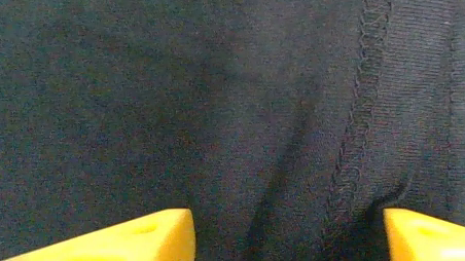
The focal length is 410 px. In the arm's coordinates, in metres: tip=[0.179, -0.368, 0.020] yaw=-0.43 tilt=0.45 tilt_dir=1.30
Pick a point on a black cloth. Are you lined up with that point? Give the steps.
Black cloth: at (272, 34)
Spot straight below the gripper: (286, 232)
Gap right in the image: about -0.003 m
Gap up in the image: about 0.045 m
Image right, in the arm's axes = (cos(yaw), sin(yaw)) = (cos(-0.43), sin(-0.43)) = (0.909, -0.417)
Image up, in the arm's axes = (-sin(yaw), cos(yaw)) = (0.417, 0.909)
Move = gap right * image right + gap up * image up = -0.003 * (0.909, -0.417) + 0.045 * (0.417, 0.909) = (0.016, 0.042) m
Goal = tip + move = (0.179, -0.368) + (0.016, 0.042) = (0.195, -0.326) m
Length of the move = sqrt(0.016^2 + 0.042^2) = 0.045 m
Lined up (within 0.02 m)? 0.045 >= 0.02, so no
